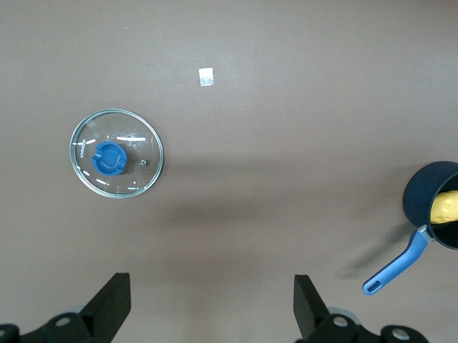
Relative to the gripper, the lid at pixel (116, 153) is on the left.
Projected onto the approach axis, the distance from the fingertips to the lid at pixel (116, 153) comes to 34.9 centimeters.
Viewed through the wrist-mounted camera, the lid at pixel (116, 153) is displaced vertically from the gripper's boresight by 7.1 centimeters up.
